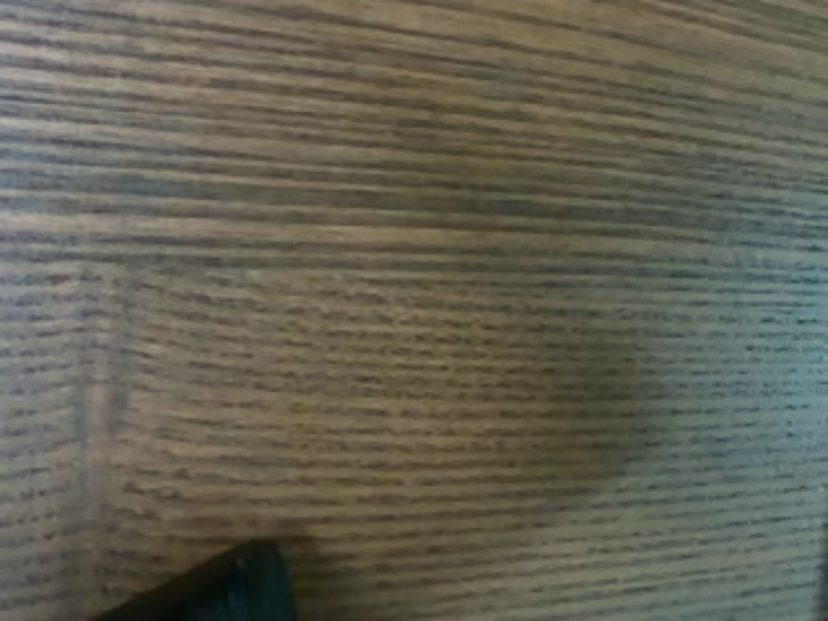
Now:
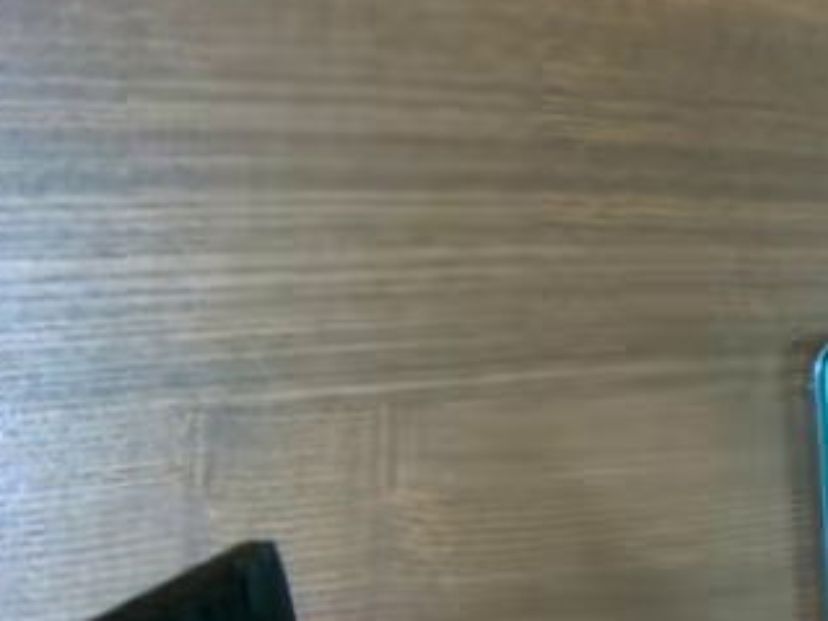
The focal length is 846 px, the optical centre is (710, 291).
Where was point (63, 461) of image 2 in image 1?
out of view
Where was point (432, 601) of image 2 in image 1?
out of view
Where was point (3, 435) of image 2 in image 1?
out of view
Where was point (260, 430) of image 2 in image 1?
out of view
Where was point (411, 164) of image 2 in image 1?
out of view
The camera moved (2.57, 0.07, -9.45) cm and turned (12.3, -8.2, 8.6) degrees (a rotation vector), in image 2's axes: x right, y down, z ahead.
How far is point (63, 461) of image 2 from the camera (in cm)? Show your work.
In image 1: out of view, so can't triangulate
Depth ~ 16.8 cm
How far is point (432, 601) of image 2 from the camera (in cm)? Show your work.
In image 1: out of view, so can't triangulate
Depth ~ 18.7 cm
